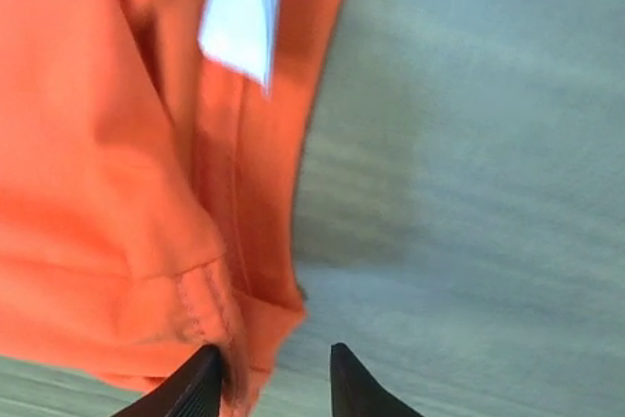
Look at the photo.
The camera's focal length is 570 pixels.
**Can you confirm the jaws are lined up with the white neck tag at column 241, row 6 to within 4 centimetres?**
nope

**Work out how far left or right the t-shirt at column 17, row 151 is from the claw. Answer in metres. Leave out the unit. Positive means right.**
-0.075

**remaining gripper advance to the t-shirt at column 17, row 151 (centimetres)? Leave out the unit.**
5.4

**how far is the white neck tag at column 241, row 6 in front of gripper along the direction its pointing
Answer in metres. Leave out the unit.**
0.051

